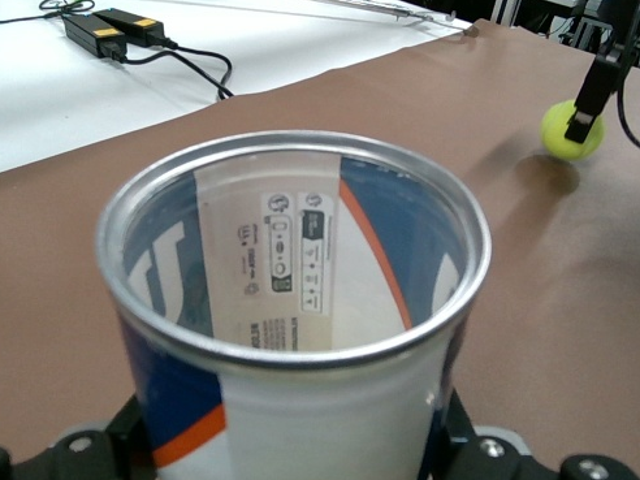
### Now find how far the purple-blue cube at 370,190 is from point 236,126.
I don't see any purple-blue cube in this image.

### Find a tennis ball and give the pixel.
553,132

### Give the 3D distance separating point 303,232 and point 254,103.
Somewhere around 49.7cm.

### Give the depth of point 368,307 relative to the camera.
About 16.9cm.

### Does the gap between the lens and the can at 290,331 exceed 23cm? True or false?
False.

